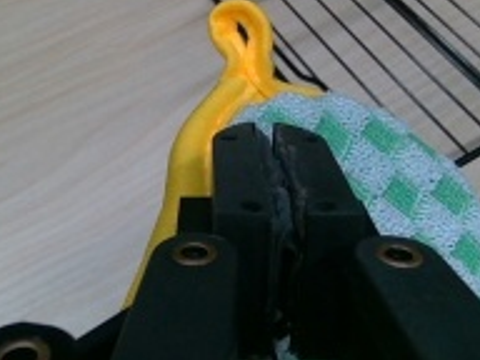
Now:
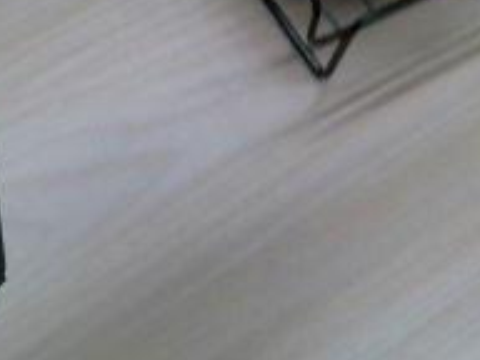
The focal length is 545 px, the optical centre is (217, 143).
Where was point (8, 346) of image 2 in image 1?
out of view
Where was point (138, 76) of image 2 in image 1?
hidden
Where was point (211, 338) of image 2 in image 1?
out of view
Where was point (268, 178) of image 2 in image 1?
hidden
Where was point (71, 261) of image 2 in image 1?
out of view
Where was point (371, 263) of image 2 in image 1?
out of view
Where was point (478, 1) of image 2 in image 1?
out of view
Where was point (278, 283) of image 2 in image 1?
out of view
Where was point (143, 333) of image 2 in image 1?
out of view
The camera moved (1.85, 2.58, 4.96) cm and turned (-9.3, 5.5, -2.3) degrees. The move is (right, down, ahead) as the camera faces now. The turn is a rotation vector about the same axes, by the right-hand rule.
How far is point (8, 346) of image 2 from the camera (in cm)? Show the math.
Same point in image 1: out of view, so can't triangulate
Depth: about 18.6 cm
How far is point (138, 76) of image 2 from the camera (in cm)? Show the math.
Same point in image 1: hidden, so can't triangulate
Depth: about 23.5 cm
